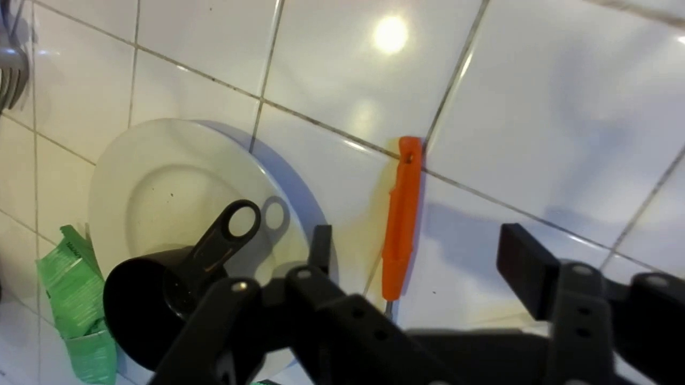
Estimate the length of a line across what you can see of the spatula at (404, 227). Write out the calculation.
True span ~ 1.6 cm
Endpoints: (387, 225), (414, 229)
Span in pixels = sqrt((414 - 387)**2 + (229 - 225)**2) = 27 px
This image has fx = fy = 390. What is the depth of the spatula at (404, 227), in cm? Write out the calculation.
Distance from the camera = focal length * true span / span in pixels = 390 * 1.6 / 27 = 23.1 cm
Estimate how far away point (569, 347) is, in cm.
8.0
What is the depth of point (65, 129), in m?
0.348
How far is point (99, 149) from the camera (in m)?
0.336
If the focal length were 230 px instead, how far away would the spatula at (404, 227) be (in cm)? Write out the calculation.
Distance from the camera = focal length * true span / span in pixels = 230 * 1.6 / 27 = 13.6 cm
